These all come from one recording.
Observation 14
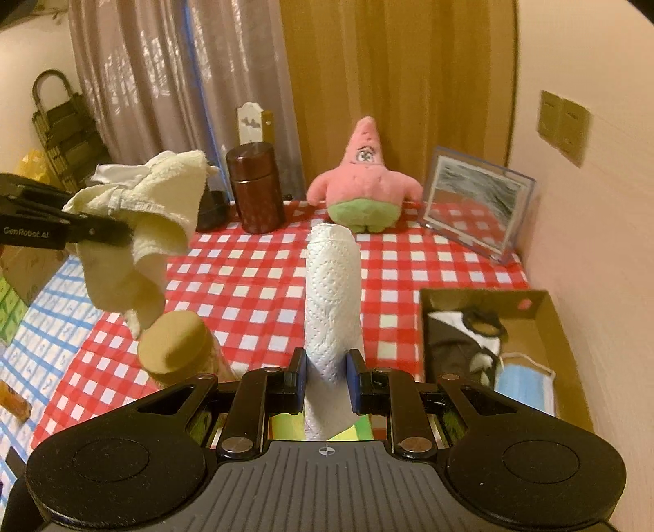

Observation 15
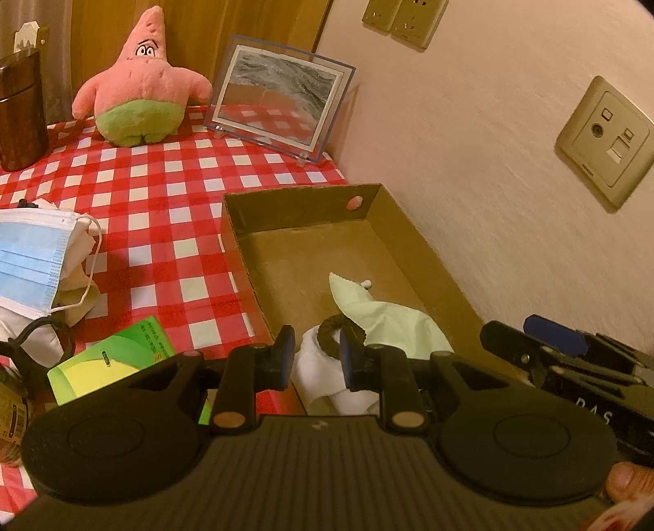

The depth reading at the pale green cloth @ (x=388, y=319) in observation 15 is 10.8 inches.
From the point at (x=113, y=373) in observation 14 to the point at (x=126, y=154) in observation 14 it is 76.7 inches.
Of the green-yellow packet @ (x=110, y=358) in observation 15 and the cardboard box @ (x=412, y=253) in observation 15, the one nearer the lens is the green-yellow packet.
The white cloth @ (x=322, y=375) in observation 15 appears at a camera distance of 9.4 inches.
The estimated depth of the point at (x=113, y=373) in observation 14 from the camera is 16.3 inches.
